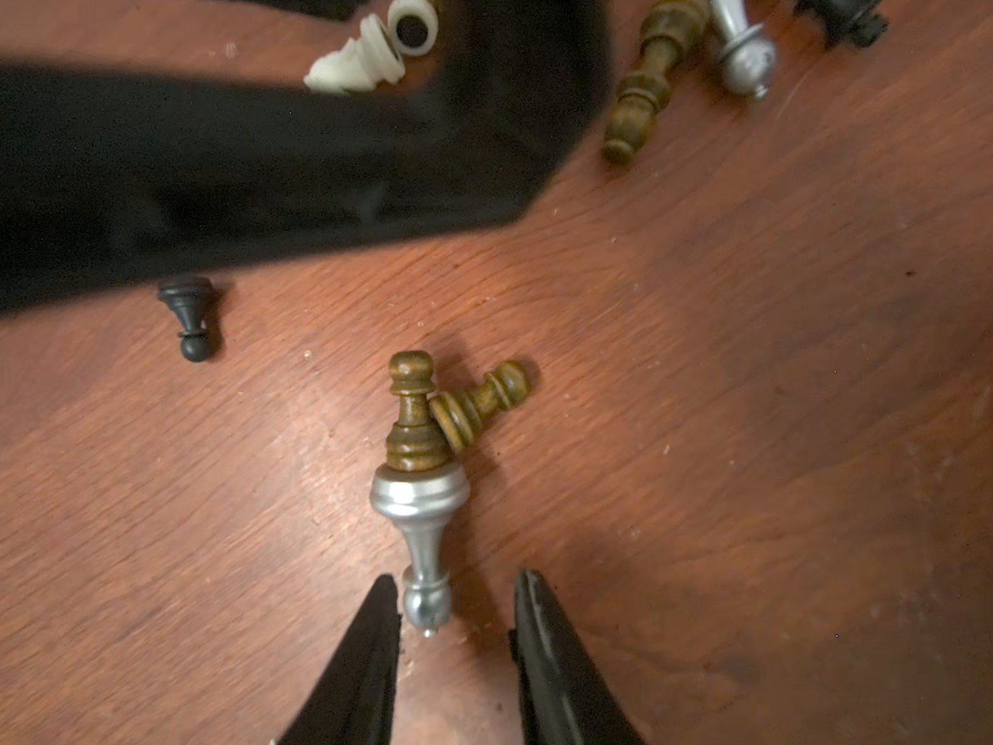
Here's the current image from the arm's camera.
Q1. How far are you from the gold pawn @ 459,409? Measure from the fingertips.
a) 42 mm
b) 22 mm
A1. a) 42 mm

